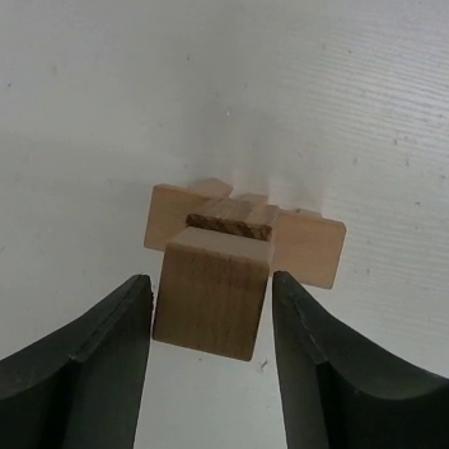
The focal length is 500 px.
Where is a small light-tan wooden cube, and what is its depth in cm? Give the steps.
Position in the image: (214, 271)
Edges: (160, 281), (263, 302)
Apparent size = sqrt((263 - 160)**2 + (302 - 281)**2) = 105 px
Physical size ~ 2.9 cm
Distance from the camera = focal length * physical size / apparent size = 500 * 2.9 / 105 = 13.8 cm
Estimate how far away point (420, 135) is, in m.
0.295
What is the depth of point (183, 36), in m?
0.306
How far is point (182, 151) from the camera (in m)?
0.317
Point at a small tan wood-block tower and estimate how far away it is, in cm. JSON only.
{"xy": [221, 243], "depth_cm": 15.1}
